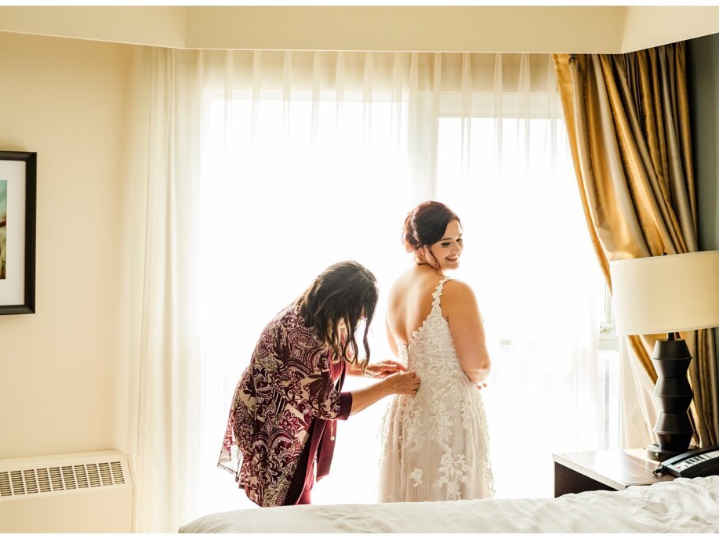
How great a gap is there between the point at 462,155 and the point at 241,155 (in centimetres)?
100

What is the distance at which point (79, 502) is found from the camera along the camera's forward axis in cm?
284

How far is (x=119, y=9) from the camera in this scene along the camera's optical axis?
8.94 feet

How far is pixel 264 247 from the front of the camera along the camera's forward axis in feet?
10.2

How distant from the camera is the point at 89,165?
3.10 metres

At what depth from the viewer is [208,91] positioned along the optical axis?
3.13m

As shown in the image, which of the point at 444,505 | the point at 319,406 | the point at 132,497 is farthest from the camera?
the point at 132,497

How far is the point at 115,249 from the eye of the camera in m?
3.14

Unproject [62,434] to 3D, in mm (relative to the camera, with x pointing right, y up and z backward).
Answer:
(-1316, -731, -3090)

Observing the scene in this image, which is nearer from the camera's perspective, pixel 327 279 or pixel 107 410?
pixel 327 279

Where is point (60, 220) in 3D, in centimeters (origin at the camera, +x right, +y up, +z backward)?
(-132, 22, -308)

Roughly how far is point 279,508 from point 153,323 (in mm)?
1457

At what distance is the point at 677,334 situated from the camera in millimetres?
2724

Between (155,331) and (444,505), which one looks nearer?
(444,505)

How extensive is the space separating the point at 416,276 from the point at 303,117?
3.31ft

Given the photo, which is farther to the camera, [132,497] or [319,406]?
[132,497]

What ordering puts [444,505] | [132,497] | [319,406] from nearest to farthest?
[444,505]
[319,406]
[132,497]

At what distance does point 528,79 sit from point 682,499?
197cm

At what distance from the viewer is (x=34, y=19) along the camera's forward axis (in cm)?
264

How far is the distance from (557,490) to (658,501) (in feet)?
3.10

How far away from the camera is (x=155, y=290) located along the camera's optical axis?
3.06 meters

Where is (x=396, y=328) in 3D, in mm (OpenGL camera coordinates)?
(140, -225, -2655)

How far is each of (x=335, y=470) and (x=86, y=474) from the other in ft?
3.50
